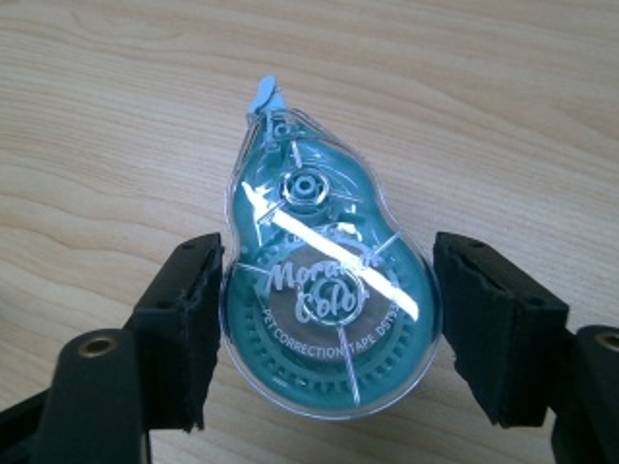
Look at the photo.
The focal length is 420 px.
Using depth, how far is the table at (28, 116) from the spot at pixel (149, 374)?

7.9 in

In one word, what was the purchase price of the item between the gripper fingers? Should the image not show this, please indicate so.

Unknown

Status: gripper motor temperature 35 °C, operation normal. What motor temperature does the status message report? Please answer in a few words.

35 °C

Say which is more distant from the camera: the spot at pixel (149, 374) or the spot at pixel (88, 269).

the spot at pixel (88, 269)

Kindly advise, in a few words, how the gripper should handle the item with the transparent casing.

Grip its sides gently, avoiding the tip.

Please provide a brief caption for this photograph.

Teal correction tape between black gripper fingers

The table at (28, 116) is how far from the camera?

8.2 in

